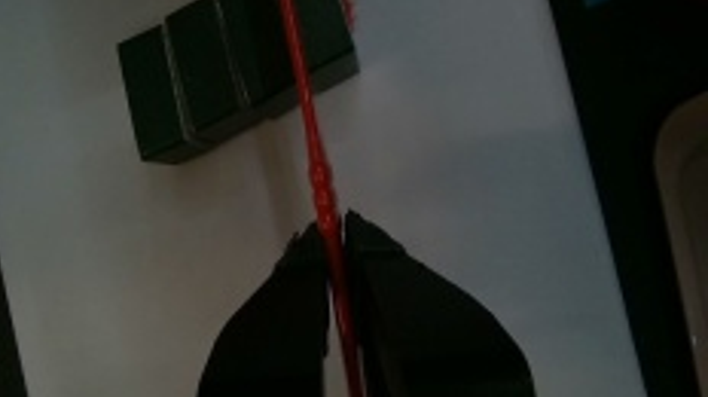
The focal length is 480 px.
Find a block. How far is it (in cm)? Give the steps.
Position in the image: (160, 129)
Edge pixels: (130, 108), (176, 92)
Apparent size = √((176 − 130)² + (108 − 92)²) = 49 px
Real size ≈ 1.9 cm
Distance = focal length × real size ÷ apparent size = 480 × 1.9 ÷ 49 = 18.6 cm
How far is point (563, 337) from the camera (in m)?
0.198
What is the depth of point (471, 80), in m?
0.204
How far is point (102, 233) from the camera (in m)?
0.223
